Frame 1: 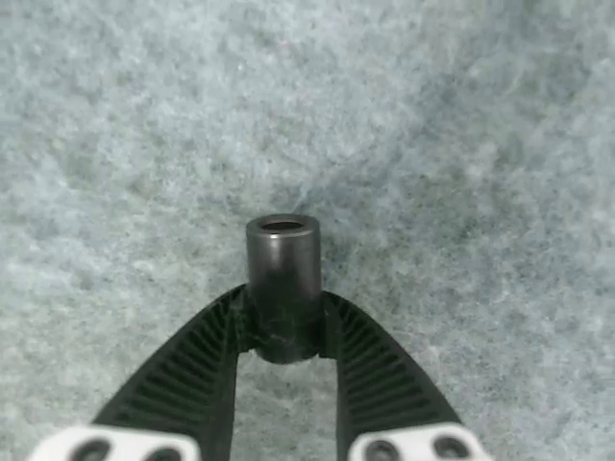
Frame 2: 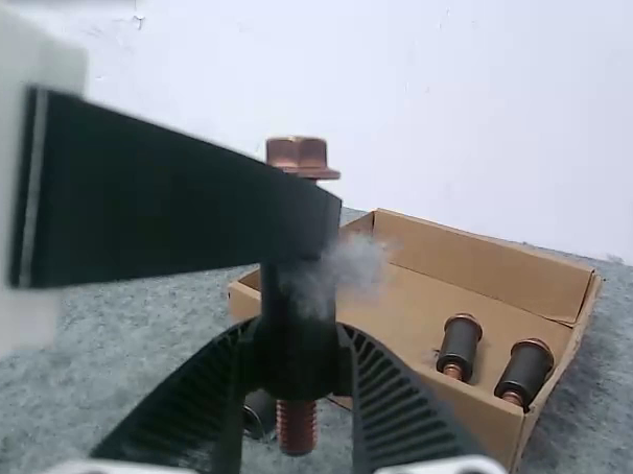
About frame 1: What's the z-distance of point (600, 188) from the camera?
12.7cm
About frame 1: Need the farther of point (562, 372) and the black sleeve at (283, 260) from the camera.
point (562, 372)
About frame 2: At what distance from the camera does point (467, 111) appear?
40.2cm
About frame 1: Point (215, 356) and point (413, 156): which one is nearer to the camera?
point (215, 356)
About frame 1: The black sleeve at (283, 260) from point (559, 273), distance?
8.6cm
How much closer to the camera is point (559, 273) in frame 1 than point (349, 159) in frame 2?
34.5cm
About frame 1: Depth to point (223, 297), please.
11.5cm
